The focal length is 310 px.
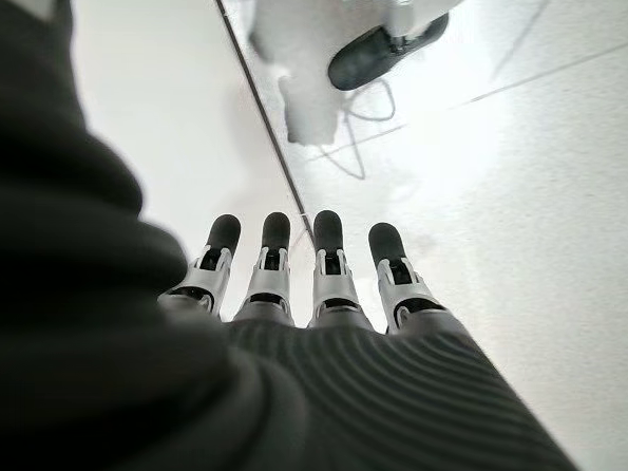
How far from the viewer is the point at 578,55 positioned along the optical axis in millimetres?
437

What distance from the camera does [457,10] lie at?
1.442ft

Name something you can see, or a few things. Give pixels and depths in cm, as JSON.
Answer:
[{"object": "pale floor", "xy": [516, 166], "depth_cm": 48.5}]

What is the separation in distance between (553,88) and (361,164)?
26.5 cm

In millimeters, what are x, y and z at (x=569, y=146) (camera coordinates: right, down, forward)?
(347, -122, 467)

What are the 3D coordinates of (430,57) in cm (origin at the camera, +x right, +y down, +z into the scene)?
(16.2, -25.1, 46.2)

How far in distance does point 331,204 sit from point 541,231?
31.2cm

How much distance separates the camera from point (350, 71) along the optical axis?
455mm

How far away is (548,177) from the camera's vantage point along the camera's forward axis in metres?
0.482

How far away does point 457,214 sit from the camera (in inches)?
20.43

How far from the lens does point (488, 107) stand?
18.47 inches

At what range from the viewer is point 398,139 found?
1.645 feet

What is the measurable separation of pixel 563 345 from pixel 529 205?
24.2cm

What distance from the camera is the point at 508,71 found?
454 millimetres

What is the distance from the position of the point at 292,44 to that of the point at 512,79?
0.313 m
